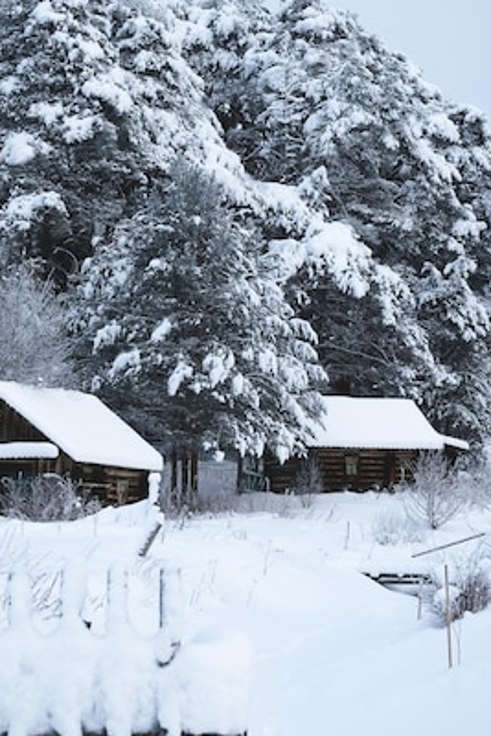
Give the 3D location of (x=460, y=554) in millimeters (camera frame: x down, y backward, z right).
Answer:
(3492, -20689, 4035)

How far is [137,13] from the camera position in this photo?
39.1 meters

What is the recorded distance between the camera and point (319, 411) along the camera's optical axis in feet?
105

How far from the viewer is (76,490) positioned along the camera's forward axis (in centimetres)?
2179

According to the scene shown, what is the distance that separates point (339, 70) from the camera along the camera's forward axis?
40.8 metres

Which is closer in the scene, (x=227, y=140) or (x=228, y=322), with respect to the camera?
(x=228, y=322)

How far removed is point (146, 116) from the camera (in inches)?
1452

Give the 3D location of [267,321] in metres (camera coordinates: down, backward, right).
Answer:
(-1.31, -30.30, 0.61)

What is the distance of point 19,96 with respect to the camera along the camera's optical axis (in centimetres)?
3568

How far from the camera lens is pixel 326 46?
42.3 metres

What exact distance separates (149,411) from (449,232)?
18.5 meters

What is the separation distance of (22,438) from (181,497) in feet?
20.7

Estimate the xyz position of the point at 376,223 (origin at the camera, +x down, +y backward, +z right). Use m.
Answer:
(-5.61, -42.13, 5.08)

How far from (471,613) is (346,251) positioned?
2525 centimetres

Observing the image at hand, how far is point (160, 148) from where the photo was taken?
3698cm

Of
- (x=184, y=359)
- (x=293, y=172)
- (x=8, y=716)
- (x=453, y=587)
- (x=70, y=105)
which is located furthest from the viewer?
(x=293, y=172)

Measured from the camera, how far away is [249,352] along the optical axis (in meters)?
29.0

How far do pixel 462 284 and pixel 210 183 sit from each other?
14.0m

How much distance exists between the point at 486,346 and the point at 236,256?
1518 cm

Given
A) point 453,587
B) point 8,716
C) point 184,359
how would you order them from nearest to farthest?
point 8,716, point 453,587, point 184,359

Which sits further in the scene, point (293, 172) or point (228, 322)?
point (293, 172)

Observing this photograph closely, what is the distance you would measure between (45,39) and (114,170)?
4954 mm

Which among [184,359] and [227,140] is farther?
[227,140]
